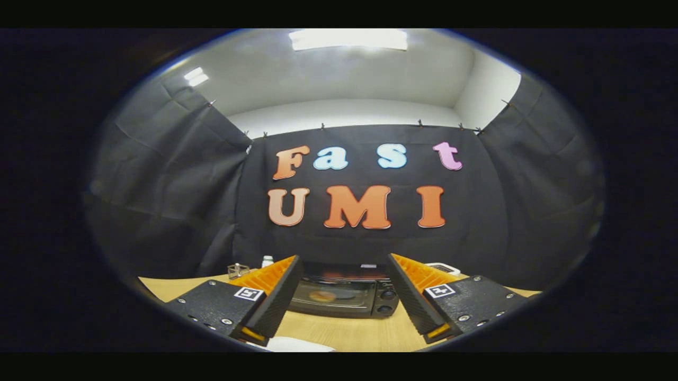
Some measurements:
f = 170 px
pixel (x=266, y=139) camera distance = 1310 millimetres
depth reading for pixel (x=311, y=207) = 1053 millimetres
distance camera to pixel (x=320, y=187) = 1083 millimetres
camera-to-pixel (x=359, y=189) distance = 1032 millimetres
